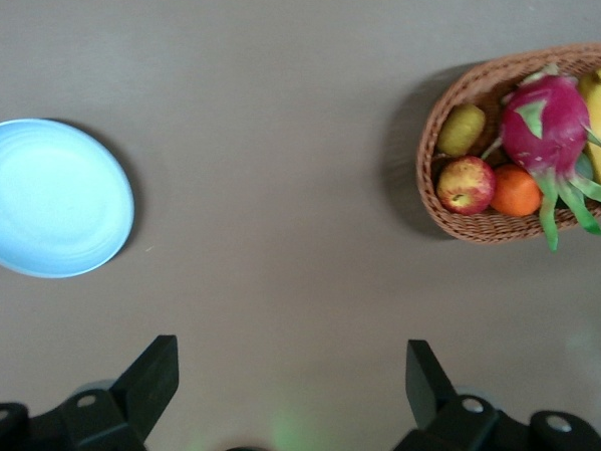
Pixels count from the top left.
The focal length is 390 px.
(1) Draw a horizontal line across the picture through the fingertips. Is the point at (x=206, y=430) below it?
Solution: Yes.
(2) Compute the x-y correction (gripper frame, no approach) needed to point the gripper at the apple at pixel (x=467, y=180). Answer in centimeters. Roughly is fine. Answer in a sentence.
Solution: It's 20 cm right and 8 cm up in the gripper's frame.
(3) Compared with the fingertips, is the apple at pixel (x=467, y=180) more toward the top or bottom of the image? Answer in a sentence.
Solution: The apple at pixel (x=467, y=180) is closer to the top edge than the fingertips.
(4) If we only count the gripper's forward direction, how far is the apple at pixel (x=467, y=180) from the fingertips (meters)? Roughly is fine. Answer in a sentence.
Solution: In the pointing direction, the distance still to close between the jaws and the apple at pixel (x=467, y=180) is 0.33 m.
